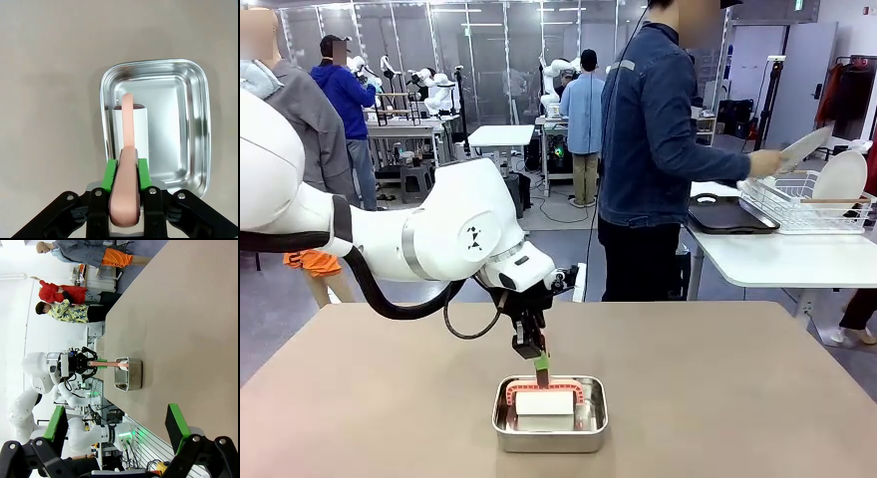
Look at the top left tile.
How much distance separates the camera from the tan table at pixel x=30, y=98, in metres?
Around 0.267 m.
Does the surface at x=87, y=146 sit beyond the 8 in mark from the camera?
Yes.
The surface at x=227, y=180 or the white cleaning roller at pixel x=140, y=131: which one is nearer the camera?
The white cleaning roller at pixel x=140, y=131.
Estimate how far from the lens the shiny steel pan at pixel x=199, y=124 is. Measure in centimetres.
Around 22.1 cm.
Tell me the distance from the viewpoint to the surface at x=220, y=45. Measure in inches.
Around 9.3 in.
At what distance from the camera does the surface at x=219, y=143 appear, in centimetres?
Around 25.1 cm.
